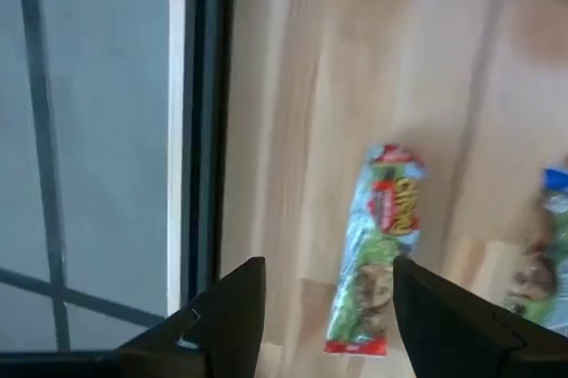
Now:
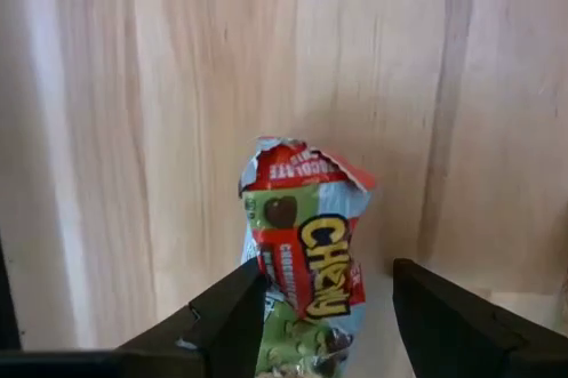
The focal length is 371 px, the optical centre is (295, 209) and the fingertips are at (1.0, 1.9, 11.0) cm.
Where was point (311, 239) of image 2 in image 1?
[400, 187]
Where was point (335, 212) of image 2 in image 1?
[412, 176]
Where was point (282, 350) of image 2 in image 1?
[375, 253]
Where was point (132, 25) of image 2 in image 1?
[314, 86]
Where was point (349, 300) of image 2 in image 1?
[411, 226]
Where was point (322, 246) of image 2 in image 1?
[404, 192]
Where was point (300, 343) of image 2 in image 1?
[384, 249]
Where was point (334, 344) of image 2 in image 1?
[403, 250]
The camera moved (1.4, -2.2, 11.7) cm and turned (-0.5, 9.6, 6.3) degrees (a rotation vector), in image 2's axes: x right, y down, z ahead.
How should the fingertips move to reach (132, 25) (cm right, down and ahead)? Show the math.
Match in image 1: (314, 86)
Lens distortion: small
Without the rotation = (314, 86) rotated by (0.5, -9.6, -6.3) degrees = (238, 83)
Parallax in x = 238 - 132 = 106 px
Pixels from centre = 238 - 295 = -57 px
Depth = (focal length × move right - pixels from centre × move ahead) / parallax = (371 × 1.4 - (-57) × 11.7) / 106 = (519.4 - (-666.9)) / 106 = 1186.3 / 106 = 11.2 cm
Right of the camera = (x - centre x) × depth / focal length = (132 - 295) × 11.2 / 371 = -4.9 cm
Down from the camera = (y - centre y) × depth / focal length = (25 - 209) × 11.2 / 371 = -5.6 cm
From the fingertips = (right, down, depth) - fingertips = (-4.9, -5.6, 11.2) - (1.0, 1.9, 11.0) = (-5.9, -7.5, 0.2) cm
Between the fingers? no
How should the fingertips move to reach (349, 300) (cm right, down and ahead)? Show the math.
Match in image 1: (411, 226)
Lens distortion: small
Without the rotation = (411, 226) rotated by (0.5, -9.6, -6.3) degrees = (347, 213)
Parallax in y = 213 - 300 = -87 px
Pixels from centre = 213 - 209 = 4 px
Depth = (focal length × move down - pixels from centre × move ahead) / parallax = (371 × (-2.2) - 4 × 11.7) / (-87) = (-816.2 - 46.8) / (-87) = -863 / (-87) = 9.9 cm
Right of the camera = (x - centre x) × depth / focal length = (349 - 295) × 9.9 / 371 = 1.4 cm
Down from the camera = (y - centre y) × depth / focal length = (300 - 209) × 9.9 / 371 = 2.4 cm
From the fingertips = (right, down, depth) - fingertips = (1.4, 2.4, 9.9) - (1.0, 1.9, 11.0) = (0.4, 0.5, -1.1) cm
Between the fingers? yes
